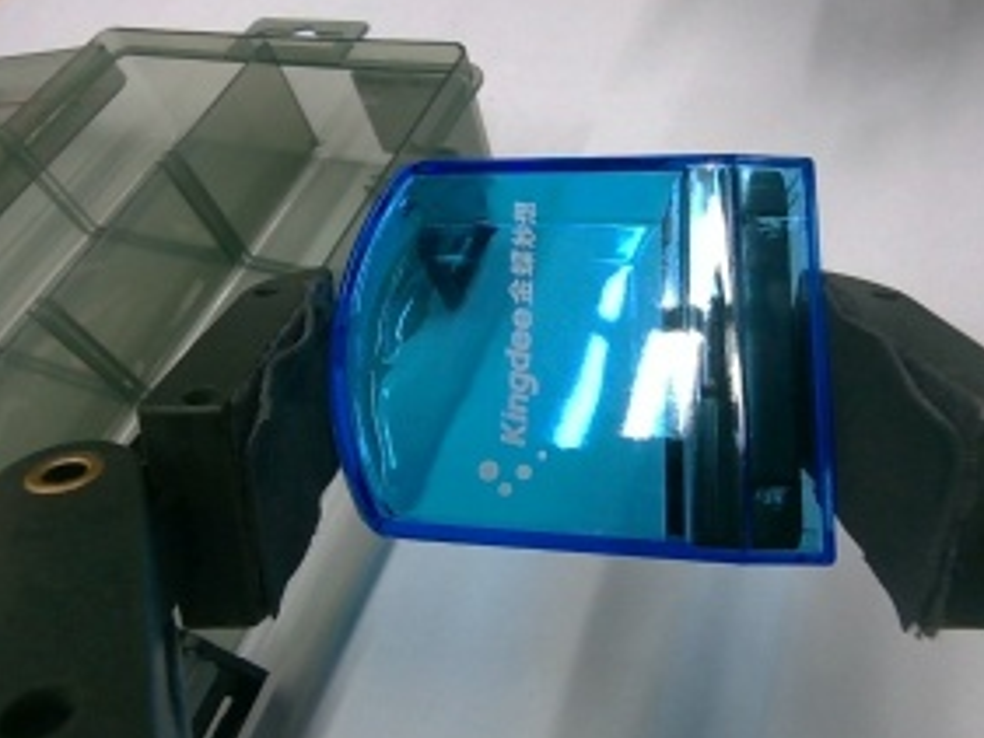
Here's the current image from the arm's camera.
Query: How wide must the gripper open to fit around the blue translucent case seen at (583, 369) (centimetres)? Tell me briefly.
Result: The physical width of the blue translucent case seen at (583, 369) comes out to 6 centimetres.
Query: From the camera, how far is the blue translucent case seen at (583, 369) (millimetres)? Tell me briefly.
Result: Along the camera's viewing axis, the blue translucent case seen at (583, 369) is 95 millimetres out.
